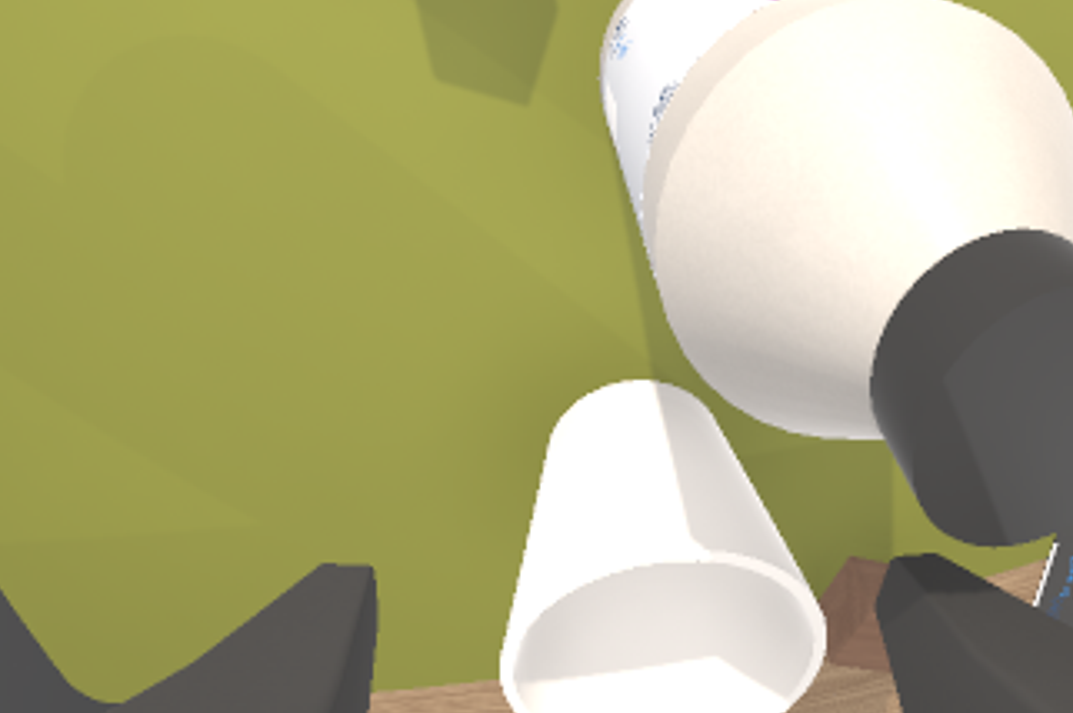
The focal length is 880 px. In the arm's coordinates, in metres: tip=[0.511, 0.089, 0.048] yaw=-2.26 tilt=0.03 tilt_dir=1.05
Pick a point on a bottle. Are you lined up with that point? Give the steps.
Bottle: at (851, 204)
Where the gripper would land: (584, 195)
Error right in the picture ≈ 0.021 m
Error up in the picture ≈ 0.044 m
Picture right, in the arm's axes = (cos(yaw), sin(yaw)) = (cos(-2.26), sin(-2.26)) = (-0.636, -0.772)
Picture up, in the arm's axes = (-sin(yaw), cos(yaw)) = (0.772, -0.636)
Move = error right × picture right + error up × picture up = 0.021 × (-0.636, -0.772) + 0.044 × (0.772, -0.636) = (0.021, -0.044) m
Goal = tip + move = (0.511, 0.089) + (0.021, -0.044) = (0.532, 0.045) m
Length of the move = √(0.021² + (-0.044)²) = 0.049 m
Lined up (within 0.02 m)? 0.049 ≥ 0.02, so no
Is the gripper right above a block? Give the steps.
Block: at (854, 618)
Where the gripper would land: (584, 195)
Error right in the picture ≈ 0.098 m
Error up in the picture ≈ -0.133 m
Picture right, in the arm's axes = (cos(yaw), sin(yaw)) = (cos(-2.26), sin(-2.26)) = (-0.636, -0.772)
Picture up, in the arm's axes = (-sin(yaw), cos(yaw)) = (0.772, -0.636)
Move = error right × picture right + error up × picture up = 0.098 × (-0.636, -0.772) + (-0.133) × (0.772, -0.636) = (-0.165, 0.009) m
Goal = tip + move = (0.511, 0.089) + (-0.165, 0.009) = (0.346, 0.098) m
Length of the move = √((-0.165)² + 0.009²) = 0.165 m
Lined up (within 0.02 m)? 0.165 ≥ 0.02, so no
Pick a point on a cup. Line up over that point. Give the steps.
Cup: at (654, 624)
Where the gripper would land: (584, 195)
Error right in the picture ≈ 0.025 m
Error up in the picture ≈ -0.110 m
Picture right, in the arm's axes = (cos(yaw), sin(yaw)) = (cos(-2.26), sin(-2.26)) = (-0.636, -0.772)
Picture up, in the arm's axes = (-sin(yaw), cos(yaw)) = (0.772, -0.636)
Move = error right × picture right + error up × picture up = 0.025 × (-0.636, -0.772) + (-0.110) × (0.772, -0.636) = (-0.101, 0.051) m
Goal = tip + move = (0.511, 0.089) + (-0.101, 0.051) = (0.410, 0.140) m
Length of the move = √((-0.101)² + 0.051²) = 0.113 m
Lined up before the move (within 0.02 m)? 0.113 ≥ 0.02, so no
